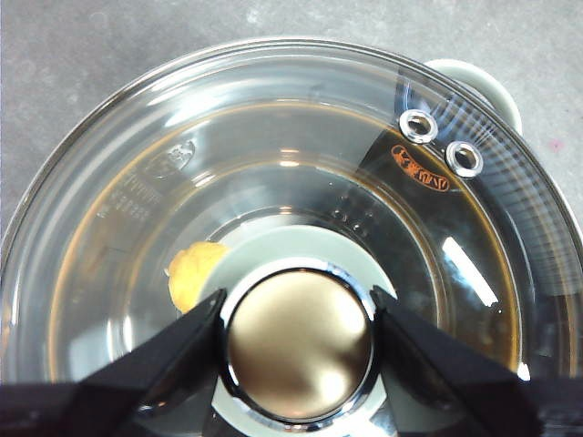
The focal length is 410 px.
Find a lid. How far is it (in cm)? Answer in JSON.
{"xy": [241, 141], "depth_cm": 19.1}
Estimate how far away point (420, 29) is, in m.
0.35
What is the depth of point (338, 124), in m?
0.19
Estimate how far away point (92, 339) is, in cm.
18.8
